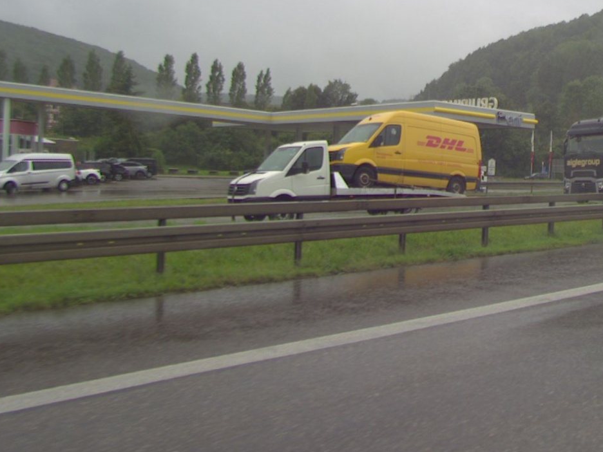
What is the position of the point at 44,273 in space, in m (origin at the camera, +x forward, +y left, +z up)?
(9.69, 3.45, -0.59)

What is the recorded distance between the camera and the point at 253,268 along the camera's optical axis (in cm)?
904

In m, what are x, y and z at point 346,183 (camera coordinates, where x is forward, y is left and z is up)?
(18.29, -1.31, 1.15)

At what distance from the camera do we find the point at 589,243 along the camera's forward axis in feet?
39.4

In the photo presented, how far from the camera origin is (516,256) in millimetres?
10300

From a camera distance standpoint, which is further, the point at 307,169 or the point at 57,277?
the point at 307,169

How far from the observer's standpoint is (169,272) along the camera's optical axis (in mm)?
10205

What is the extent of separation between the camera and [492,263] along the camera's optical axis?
9.56 meters

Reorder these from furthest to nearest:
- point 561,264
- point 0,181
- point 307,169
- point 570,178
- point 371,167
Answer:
point 0,181
point 570,178
point 371,167
point 307,169
point 561,264

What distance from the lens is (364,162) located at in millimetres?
19074

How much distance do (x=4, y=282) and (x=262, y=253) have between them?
3.81m

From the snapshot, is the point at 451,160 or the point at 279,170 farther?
the point at 451,160

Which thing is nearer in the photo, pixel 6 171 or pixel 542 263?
pixel 542 263

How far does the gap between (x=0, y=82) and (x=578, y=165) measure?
42.0 meters

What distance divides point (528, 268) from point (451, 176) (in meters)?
11.5

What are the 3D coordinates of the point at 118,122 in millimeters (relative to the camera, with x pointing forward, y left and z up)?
(74915, 19887, 11167)

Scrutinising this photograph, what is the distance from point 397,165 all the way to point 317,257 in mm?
9345

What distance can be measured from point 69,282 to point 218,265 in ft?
6.55

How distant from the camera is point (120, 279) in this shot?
8.41 m

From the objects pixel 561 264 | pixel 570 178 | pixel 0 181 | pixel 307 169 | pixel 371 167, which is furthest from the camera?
pixel 0 181

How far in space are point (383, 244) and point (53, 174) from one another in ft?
113

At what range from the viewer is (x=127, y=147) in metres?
75.6

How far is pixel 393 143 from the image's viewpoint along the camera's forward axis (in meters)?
19.3
